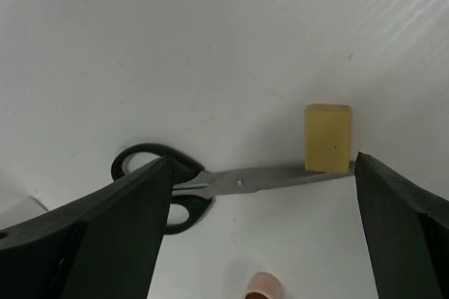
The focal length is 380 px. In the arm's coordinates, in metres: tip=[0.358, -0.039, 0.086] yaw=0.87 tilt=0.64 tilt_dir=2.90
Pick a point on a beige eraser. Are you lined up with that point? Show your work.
Beige eraser: pixel (327, 122)
Going straight down, the gripper lands at: (299, 123)
Offset right in the picture ≈ 0.015 m
Offset up in the picture ≈ 0.002 m
Picture right, in the arm's axes = (cos(yaw), sin(yaw)) = (cos(0.87), sin(0.87)) = (0.645, 0.764)
Picture up, in the arm's axes = (-sin(yaw), cos(yaw)) = (-0.764, 0.645)
Move = offset right * picture right + offset up * picture up = 0.015 * (0.645, 0.764) + 0.002 * (-0.764, 0.645) = (0.008, 0.013) m
Target = tip + move = (0.358, -0.039) + (0.008, 0.013) = (0.366, -0.026) m
Length of the move = sqrt(0.008^2 + 0.013^2) = 0.015 m
Lined up (within 0.02 m)? 0.015 < 0.02, so yes
